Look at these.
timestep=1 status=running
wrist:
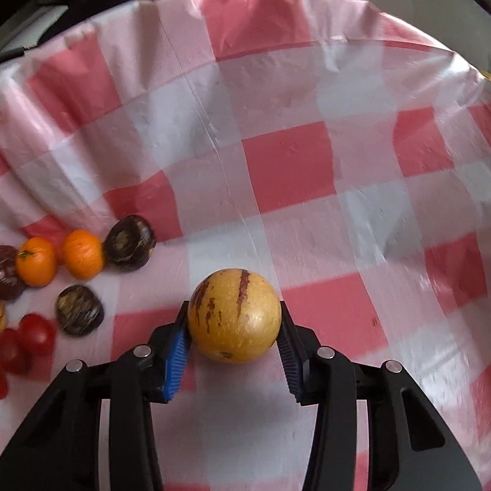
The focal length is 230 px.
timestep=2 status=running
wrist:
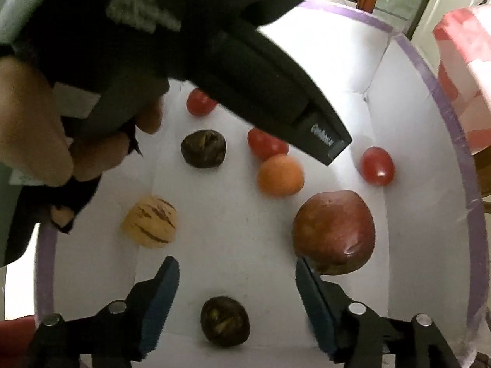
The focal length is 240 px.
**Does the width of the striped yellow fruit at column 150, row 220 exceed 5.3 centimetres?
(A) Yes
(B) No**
B

